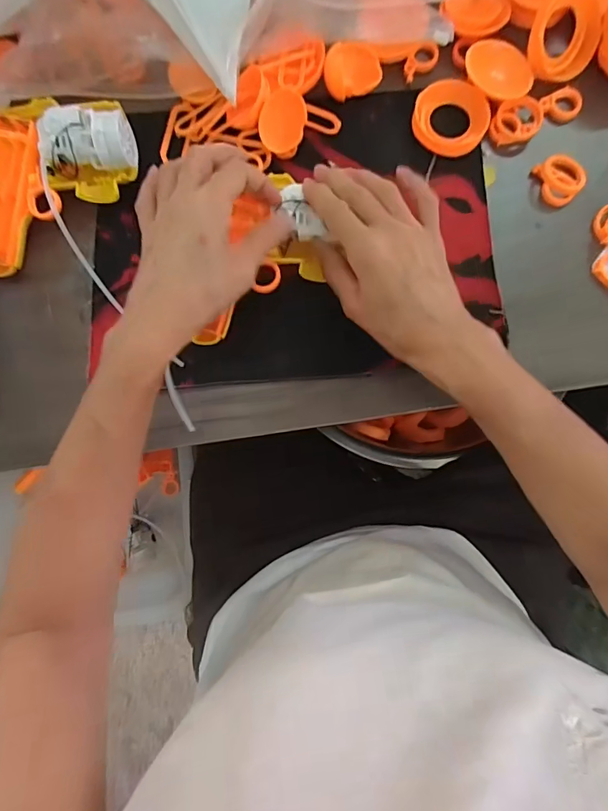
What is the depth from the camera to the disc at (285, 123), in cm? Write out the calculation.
Opposite edges: (282, 88), (282, 159)
True size across the view ≈ 5.5 cm
Size in the image = 159 − 88 = 71 px
Focal length ≈ 440 px
Depth = focal length × true size ÷ size in the image = 440 × 5.5 ÷ 71 = 34.1 cm
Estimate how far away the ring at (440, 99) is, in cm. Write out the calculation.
Opposite edges: (411, 119), (490, 119)
True size across the view ≈ 6.2 cm
Size in the image = 490 − 411 = 79 px
Depth = focal length × true size ÷ size in the image = 440 × 6.2 ÷ 79 = 34.5 cm
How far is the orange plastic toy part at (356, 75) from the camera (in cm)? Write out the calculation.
Opposite edges: (323, 72), (382, 72)
True size across the view ≈ 4.6 cm
Size in the image = 382 − 323 = 59 px
Depth = focal length × true size ÷ size in the image = 440 × 4.6 ÷ 59 = 34.3 cm
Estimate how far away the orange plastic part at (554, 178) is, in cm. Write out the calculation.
Opposite edges: (540, 198), (584, 170)
True size across the view ≈ 4.1 cm
Size in the image = √((584 − 540)² + (198 − 170)²) = 52 px
Depth = focal length × true size ÷ size in the image = 440 × 4.1 ÷ 52 = 34.7 cm
